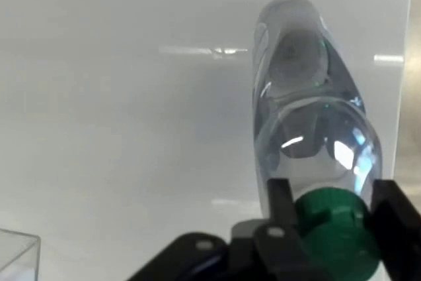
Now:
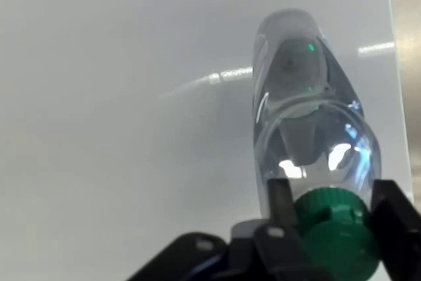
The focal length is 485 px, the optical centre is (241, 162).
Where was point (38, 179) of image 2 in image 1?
[21, 60]
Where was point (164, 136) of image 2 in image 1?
[159, 41]
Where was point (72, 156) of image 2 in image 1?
[62, 42]
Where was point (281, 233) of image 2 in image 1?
on the gripper
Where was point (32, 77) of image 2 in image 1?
out of view
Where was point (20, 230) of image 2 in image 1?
out of view
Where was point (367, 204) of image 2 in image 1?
on the gripper
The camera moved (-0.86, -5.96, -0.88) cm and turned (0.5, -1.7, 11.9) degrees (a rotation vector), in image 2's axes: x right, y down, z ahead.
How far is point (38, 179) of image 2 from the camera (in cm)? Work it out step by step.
In image 1: (21, 60)
Lens distortion: small
Corrected for the turn = (21, 60) rotated by (-0.5, 1.7, -11.9) degrees = (23, 111)
Shift in y = 111 - 179 = -68 px
Pixels from centre = 111 - 162 = -51 px
Depth = (focal length · move down - pixels from centre · move ahead) / shift = (485 · (-5.96) - (-51) · (-0.88)) / (-68) = (-2890.6 - 44.88) / (-68) = -2935.48 / (-68) = 43.2 cm
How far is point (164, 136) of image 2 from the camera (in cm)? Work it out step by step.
In image 1: (159, 41)
Lens distortion: small
Corrected for the turn = (159, 41) rotated by (-0.5, 1.7, -11.9) degrees = (151, 64)
Shift in y = 64 - 136 = -72 px
Pixels from centre = 64 - 162 = -98 px
Depth = (focal length · move down - pixels from centre · move ahead) / shift = (485 · (-5.96) - (-98) · (-0.88)) / (-72) = (-2890.6 - 86.24) / (-72) = -2976.84 / (-72) = 41.3 cm
